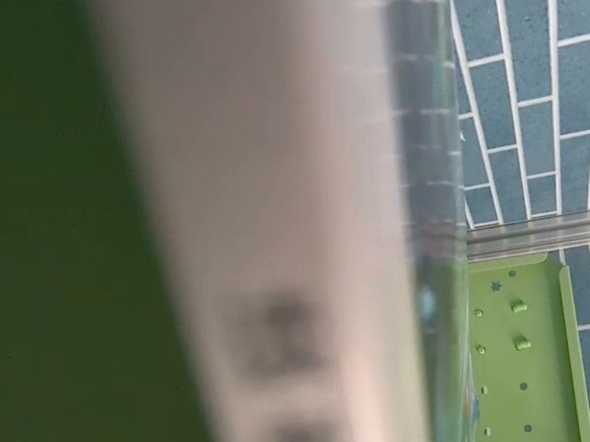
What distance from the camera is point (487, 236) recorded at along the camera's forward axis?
69.7 cm

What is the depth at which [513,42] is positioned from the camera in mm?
439

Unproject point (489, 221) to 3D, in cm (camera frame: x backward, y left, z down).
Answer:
(-69.0, -27.5, 0.0)

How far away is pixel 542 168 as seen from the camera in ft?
1.897

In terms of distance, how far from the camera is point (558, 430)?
32.3 centimetres

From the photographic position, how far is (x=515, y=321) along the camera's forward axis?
0.373m

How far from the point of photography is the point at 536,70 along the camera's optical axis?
459mm

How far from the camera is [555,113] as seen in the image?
1.643ft

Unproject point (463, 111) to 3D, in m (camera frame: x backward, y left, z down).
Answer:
(-0.517, -0.174, -0.105)

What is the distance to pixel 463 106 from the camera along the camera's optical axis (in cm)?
51.2

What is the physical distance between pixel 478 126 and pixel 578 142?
0.400 feet

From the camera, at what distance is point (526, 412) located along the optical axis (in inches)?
13.35

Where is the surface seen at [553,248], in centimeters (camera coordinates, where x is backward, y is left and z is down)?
(-65.9, -36.3, 3.4)
